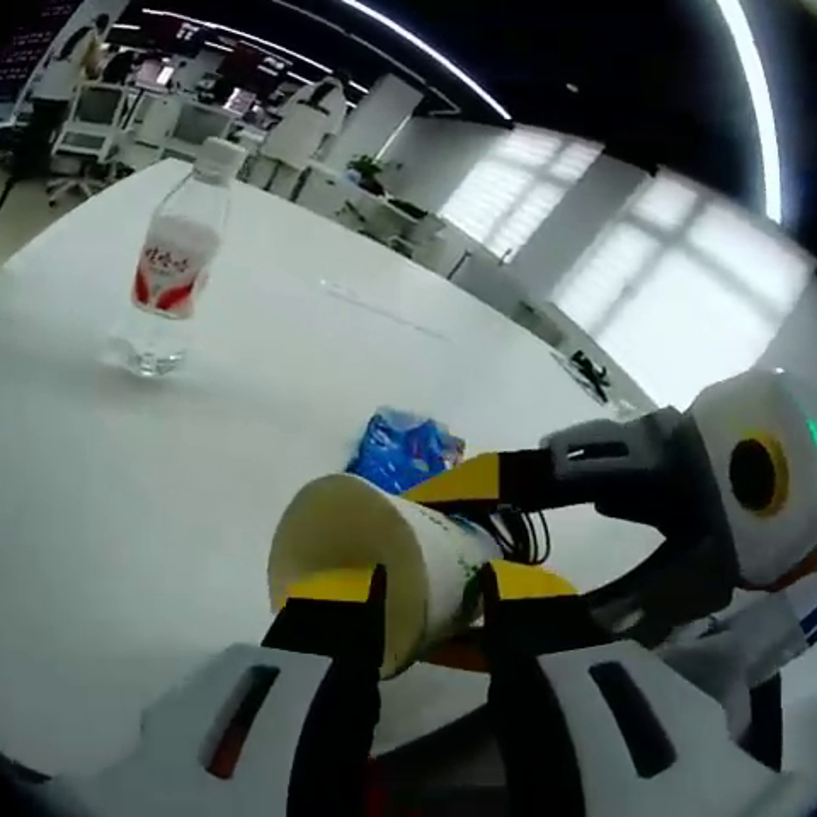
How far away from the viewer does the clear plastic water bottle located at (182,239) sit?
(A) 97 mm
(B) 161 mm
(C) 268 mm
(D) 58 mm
(B) 161 mm
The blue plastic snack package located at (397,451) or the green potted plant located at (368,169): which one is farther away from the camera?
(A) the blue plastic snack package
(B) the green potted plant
(B) the green potted plant
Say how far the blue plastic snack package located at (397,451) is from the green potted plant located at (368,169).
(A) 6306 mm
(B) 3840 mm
(B) 3840 mm
